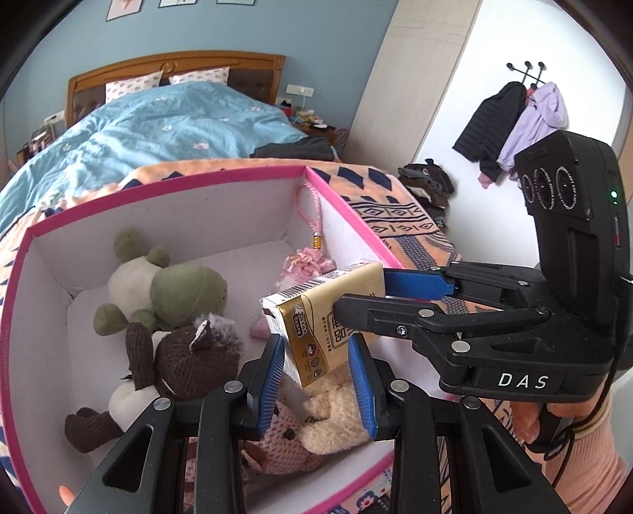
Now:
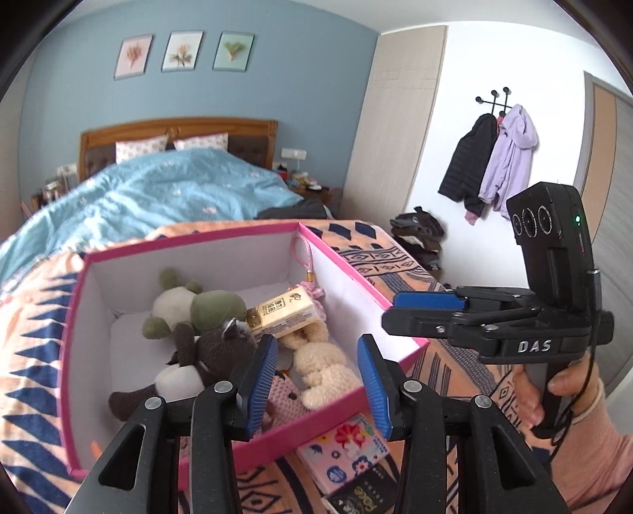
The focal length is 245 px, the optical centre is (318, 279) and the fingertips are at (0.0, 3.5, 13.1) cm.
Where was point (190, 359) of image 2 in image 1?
[149, 378]
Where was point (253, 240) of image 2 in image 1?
[247, 186]
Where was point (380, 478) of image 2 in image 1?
[384, 510]
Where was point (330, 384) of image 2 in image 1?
[342, 420]
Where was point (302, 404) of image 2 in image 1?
[302, 446]
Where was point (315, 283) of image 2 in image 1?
[324, 250]
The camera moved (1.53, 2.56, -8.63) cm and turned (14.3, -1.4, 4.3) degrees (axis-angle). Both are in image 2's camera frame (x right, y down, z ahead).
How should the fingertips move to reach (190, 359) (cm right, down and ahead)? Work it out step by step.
Same point in image 1: (149, 378)
Lens distortion: too large to triangulate
Depth ≈ 18.4 cm
Right of the camera ≈ -11.1 cm
Down from the camera ≈ 7.0 cm
Offset = (right, down, depth) − fingertips = (-11.1, 7.0, 18.4) − (0.0, 3.5, 13.1) = (-11.1, 3.5, 5.3) cm
Between the fingers? no
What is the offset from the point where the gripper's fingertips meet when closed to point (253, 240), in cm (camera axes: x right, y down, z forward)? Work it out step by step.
Same point in image 1: (247, 186)
Lens distortion: too large to triangulate
Depth ≈ 31.1 cm
Right of the camera ≈ -8.6 cm
Down from the camera ≈ -5.0 cm
Offset = (right, down, depth) − fingertips = (-8.6, -5.0, 31.1) − (0.0, 3.5, 13.1) = (-8.6, -8.5, 18.0) cm
Between the fingers? no
